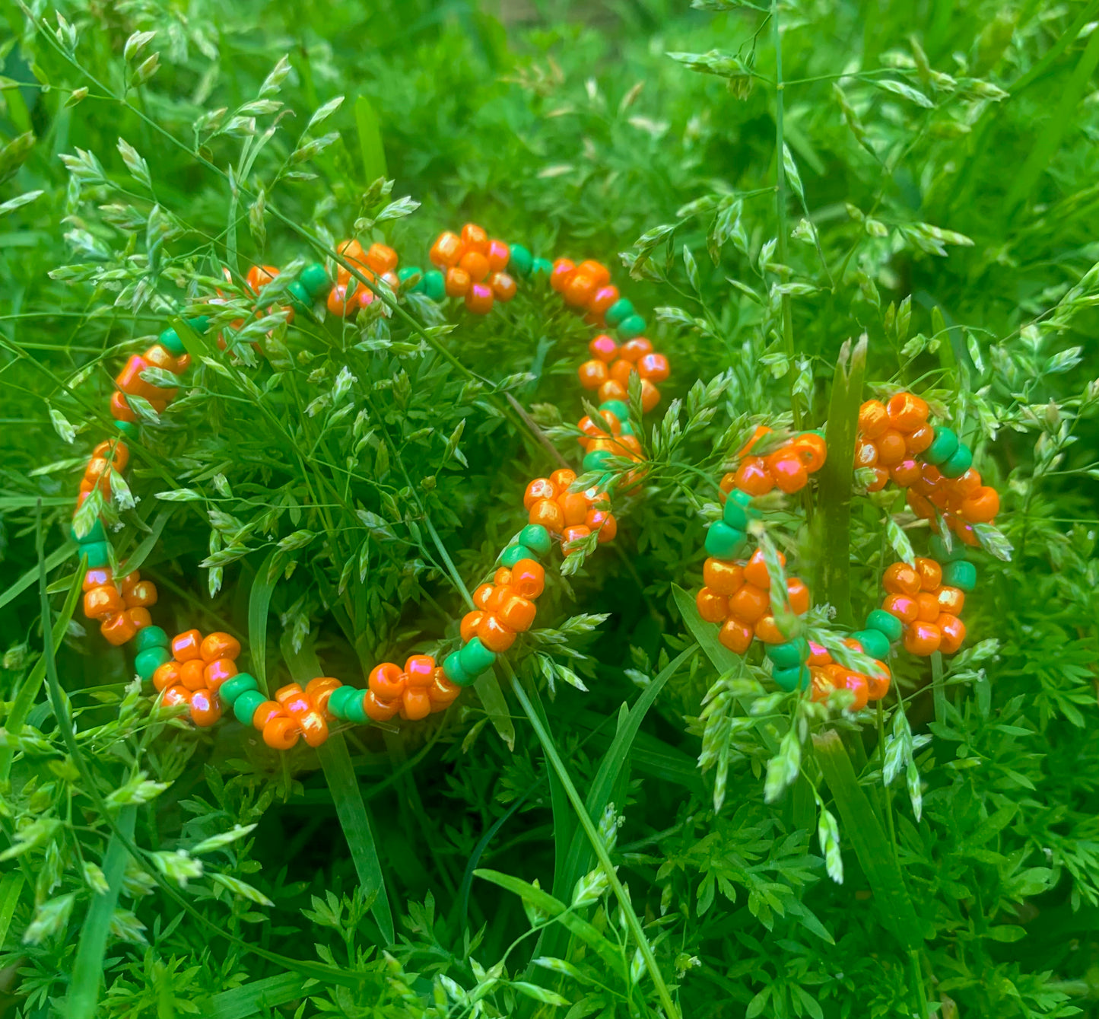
Question: Depth to the green grass blade at (x=347, y=799), please. [cm] Answer in JSON.
Answer: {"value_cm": 13.4}

Question: Not the length, the width: how wide is the seed bead bracelet at (x=521, y=562)? [cm] Answer in JSON.
Answer: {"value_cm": 6.1}

